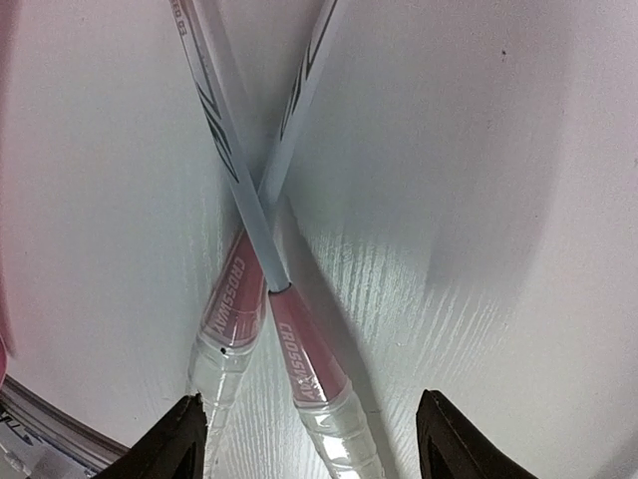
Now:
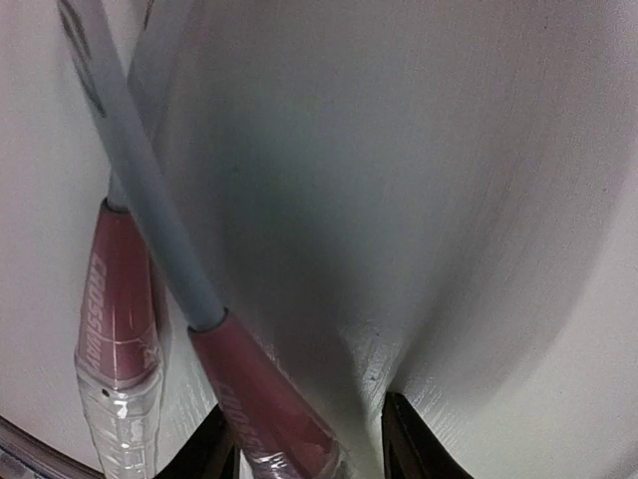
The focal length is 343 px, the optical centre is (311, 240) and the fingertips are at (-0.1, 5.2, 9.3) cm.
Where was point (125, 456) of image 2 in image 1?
[212, 414]
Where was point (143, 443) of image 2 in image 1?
[229, 403]
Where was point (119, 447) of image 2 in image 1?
[211, 404]
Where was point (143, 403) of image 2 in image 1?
[243, 362]
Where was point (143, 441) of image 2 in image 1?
[230, 400]
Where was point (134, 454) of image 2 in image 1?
[219, 414]
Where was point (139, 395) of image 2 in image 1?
[242, 355]
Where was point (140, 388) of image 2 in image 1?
[245, 348]
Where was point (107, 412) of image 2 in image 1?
[216, 369]
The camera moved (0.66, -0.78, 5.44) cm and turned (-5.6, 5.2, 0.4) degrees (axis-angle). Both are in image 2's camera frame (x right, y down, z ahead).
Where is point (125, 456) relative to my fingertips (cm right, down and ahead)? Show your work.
Match in image 1: (212, 414)
Lens distortion: too large to triangulate
Depth: about 9.3 cm
Right of the camera: about -6.7 cm
Down from the camera: about 7.8 cm
Offset = (right, down, depth) - fingertips = (-6.7, 7.8, 9.3) - (-0.1, 5.2, 9.3) = (-6.6, 2.6, 0.0) cm
Would the fingertips close on that exact spot? no
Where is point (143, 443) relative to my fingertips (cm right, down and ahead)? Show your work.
Match in image 1: (229, 403)
Lens distortion: too large to triangulate
Depth: about 9.2 cm
Right of the camera: about -5.7 cm
Down from the camera: about 6.9 cm
Offset = (right, down, depth) - fingertips = (-5.7, 6.9, 9.2) - (-0.1, 5.2, 9.3) = (-5.6, 1.7, -0.1) cm
Would the fingertips close on that exact spot? no
